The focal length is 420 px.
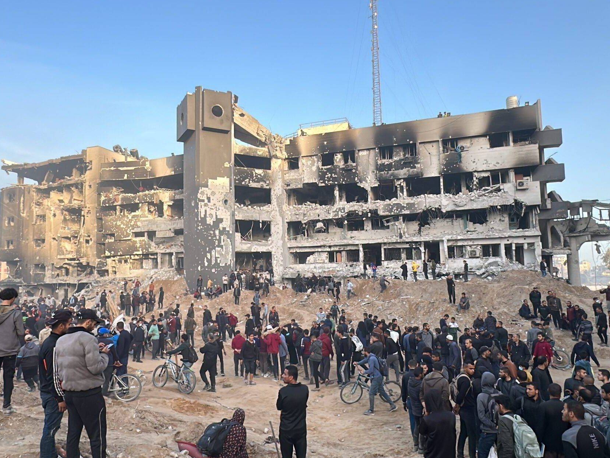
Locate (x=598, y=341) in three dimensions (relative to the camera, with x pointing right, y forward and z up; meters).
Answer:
(12.88, 18.12, -4.93)

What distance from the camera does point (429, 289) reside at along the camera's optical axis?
95.3 ft

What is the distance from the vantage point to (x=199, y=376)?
16.0 metres

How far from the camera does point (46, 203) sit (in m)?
56.3

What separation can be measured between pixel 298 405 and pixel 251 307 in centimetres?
1808

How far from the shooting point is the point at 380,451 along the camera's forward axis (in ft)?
29.3

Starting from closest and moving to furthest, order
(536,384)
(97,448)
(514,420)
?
(97,448)
(514,420)
(536,384)

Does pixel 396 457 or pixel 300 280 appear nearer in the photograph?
pixel 396 457

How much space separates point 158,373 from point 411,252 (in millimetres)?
30289

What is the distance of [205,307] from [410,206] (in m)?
21.0

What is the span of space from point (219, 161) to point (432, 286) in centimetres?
2325

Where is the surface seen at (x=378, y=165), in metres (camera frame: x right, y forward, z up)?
(7.17, 40.88, 6.11)

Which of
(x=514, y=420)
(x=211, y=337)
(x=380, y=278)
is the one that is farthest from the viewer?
(x=380, y=278)

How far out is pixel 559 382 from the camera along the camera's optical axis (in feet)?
44.0

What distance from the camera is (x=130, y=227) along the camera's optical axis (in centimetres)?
4821

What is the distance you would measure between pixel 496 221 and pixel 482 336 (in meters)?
26.5

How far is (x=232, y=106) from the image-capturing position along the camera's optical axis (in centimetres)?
4252

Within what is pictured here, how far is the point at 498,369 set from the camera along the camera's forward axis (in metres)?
8.86

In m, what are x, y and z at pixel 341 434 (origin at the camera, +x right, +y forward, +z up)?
(0.91, 10.24, -5.05)

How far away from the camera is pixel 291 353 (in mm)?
15283

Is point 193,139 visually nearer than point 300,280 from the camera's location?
No

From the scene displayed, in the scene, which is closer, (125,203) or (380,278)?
(380,278)

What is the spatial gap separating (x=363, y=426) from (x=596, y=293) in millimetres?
25494
